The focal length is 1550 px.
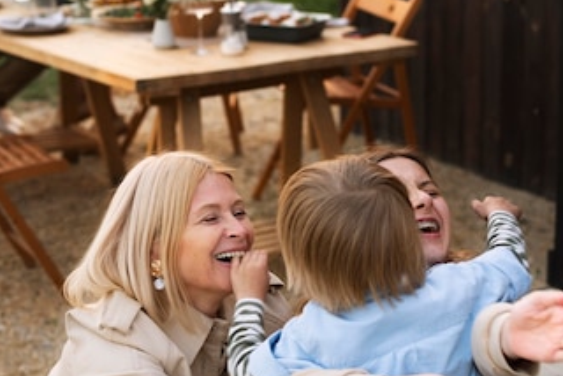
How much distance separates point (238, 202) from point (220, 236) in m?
0.09

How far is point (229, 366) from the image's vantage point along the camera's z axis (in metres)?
2.43

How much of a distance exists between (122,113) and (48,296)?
3.09 m

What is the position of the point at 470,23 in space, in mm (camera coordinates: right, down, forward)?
(872, -759, 7241)

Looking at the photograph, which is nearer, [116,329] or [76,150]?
[116,329]

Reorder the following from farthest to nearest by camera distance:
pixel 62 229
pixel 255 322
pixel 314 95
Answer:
pixel 62 229, pixel 314 95, pixel 255 322

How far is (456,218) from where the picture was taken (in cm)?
674

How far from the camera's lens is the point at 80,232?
22.3 ft

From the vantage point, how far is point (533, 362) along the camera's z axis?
2.27 meters

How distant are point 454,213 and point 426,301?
4544 mm

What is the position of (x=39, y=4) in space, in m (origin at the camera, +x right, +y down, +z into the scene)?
(-1.01, -0.77, 6.42)

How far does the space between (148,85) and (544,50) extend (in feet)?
7.44

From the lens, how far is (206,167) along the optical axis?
104 inches

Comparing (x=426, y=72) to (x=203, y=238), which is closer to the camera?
(x=203, y=238)

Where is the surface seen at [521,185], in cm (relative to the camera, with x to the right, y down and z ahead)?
(109, -1, 710)

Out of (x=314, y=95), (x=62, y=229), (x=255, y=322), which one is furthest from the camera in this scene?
(x=62, y=229)

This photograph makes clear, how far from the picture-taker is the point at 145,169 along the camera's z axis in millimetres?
2627

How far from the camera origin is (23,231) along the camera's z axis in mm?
5882

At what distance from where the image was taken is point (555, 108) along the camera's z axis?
6.78 m

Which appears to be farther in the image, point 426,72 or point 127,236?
point 426,72

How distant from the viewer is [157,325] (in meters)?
2.61

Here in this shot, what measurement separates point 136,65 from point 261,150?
8.78ft

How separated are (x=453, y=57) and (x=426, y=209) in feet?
15.7
